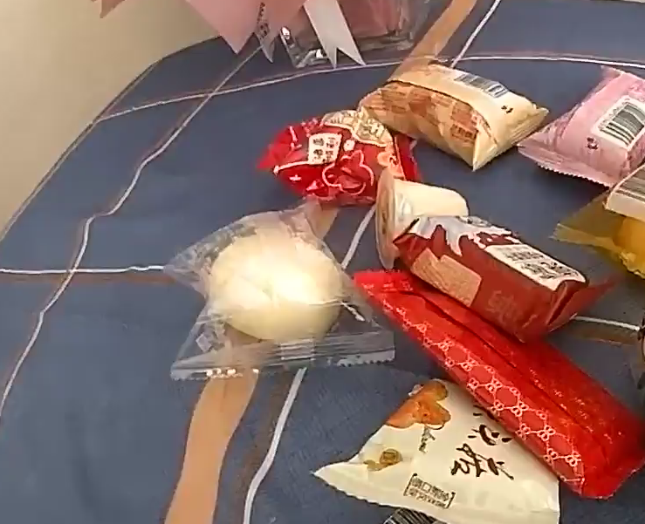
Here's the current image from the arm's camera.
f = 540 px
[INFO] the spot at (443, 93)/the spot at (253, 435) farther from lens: The spot at (443, 93)
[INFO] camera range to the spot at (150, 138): 48 centimetres
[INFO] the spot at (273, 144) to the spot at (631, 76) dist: 20 centimetres
